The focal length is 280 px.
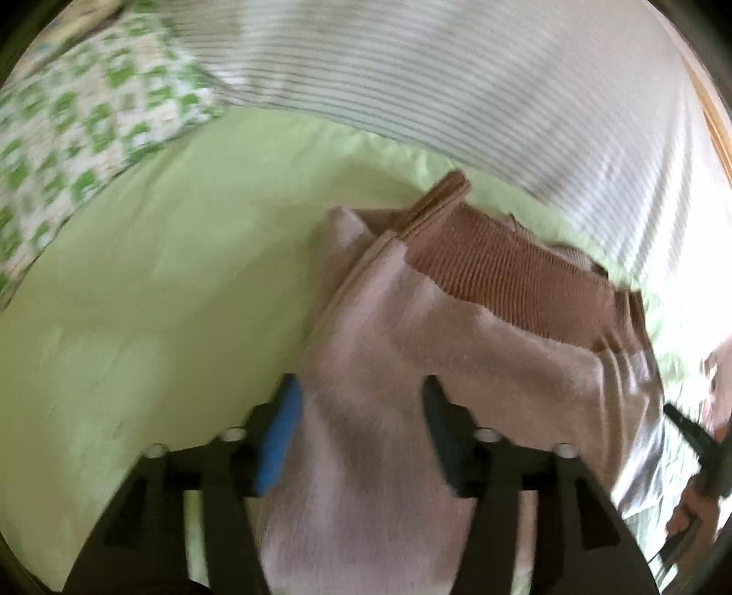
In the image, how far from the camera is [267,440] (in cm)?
7.2

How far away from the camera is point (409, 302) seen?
0.605 ft

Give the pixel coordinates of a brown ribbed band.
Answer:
[503, 279]

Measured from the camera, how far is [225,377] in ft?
0.51

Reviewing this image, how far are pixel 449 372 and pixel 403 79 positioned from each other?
28.3 centimetres

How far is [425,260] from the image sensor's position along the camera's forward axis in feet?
0.68

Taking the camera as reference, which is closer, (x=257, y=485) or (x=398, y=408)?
(x=257, y=485)

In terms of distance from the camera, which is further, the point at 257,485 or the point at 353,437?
the point at 353,437

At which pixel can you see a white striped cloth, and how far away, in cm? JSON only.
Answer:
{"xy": [458, 83], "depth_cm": 20.3}

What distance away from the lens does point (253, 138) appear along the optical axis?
0.784 ft

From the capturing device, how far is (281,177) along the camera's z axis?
0.801ft

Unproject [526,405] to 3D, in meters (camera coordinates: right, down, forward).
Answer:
(0.106, 0.064, 0.152)

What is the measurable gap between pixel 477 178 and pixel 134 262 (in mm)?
347

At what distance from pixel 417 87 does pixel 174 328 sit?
31.1cm

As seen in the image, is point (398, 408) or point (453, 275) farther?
point (453, 275)

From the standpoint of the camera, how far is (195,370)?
0.15m

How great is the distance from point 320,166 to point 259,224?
97mm

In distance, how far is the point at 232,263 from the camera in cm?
19.1

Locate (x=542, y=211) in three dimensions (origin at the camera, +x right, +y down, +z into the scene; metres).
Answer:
(0.208, -0.108, 0.264)

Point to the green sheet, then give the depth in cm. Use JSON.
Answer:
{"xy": [160, 298], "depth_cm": 16.3}

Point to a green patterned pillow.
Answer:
[83, 119]

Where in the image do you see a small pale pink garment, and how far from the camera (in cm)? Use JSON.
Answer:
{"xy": [412, 366], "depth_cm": 16.6}
